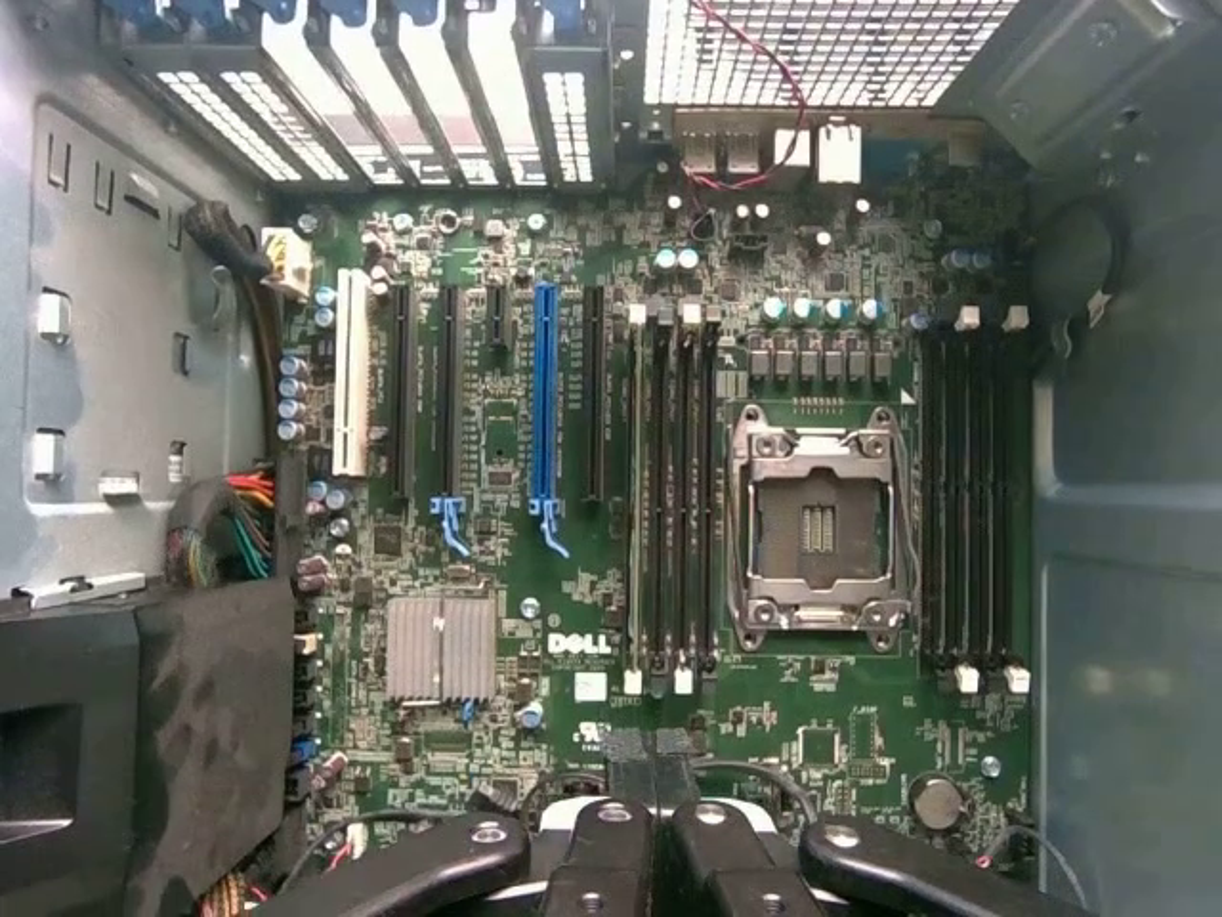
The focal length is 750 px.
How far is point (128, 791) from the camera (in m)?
0.204
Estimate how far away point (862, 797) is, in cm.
31.6
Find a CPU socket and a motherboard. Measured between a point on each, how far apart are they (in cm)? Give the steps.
CPU socket: pixel (812, 488), depth ≈ 31.8 cm
Motherboard: pixel (663, 453), depth ≈ 32.0 cm
Difference in the image plane ≈ 6.5 cm
Depth difference = 32.0 − 31.8 = 0.2 cm
Total distance = √(difference in the image plane² + depth difference²) = √(6.5² + 0.2²) = 6.5 cm
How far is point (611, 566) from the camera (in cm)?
32.1
